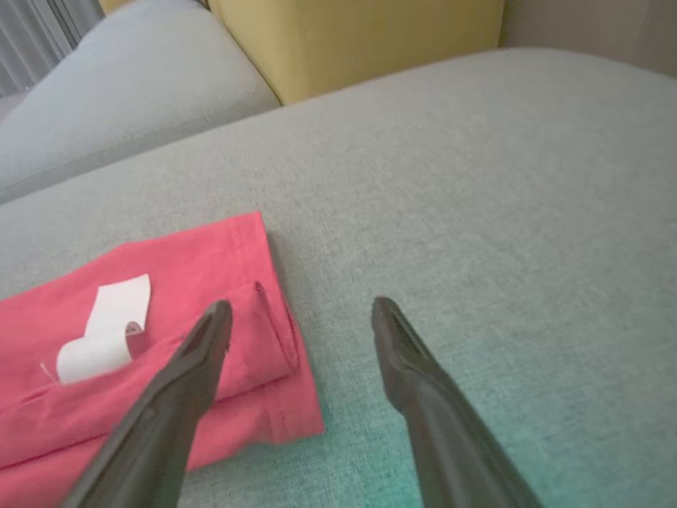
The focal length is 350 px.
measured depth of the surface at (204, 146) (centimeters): 30.2
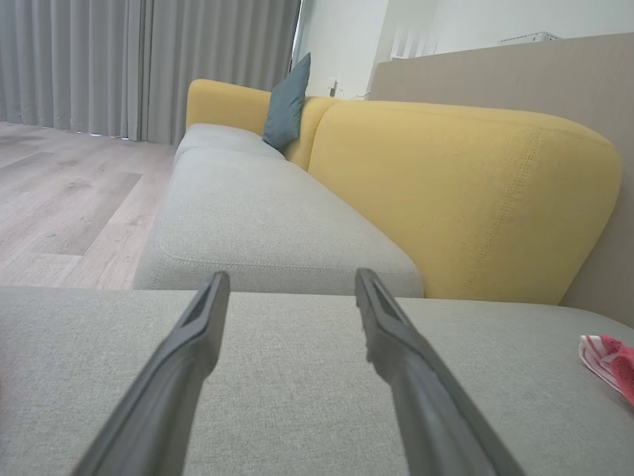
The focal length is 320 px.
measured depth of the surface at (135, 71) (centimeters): 293.7
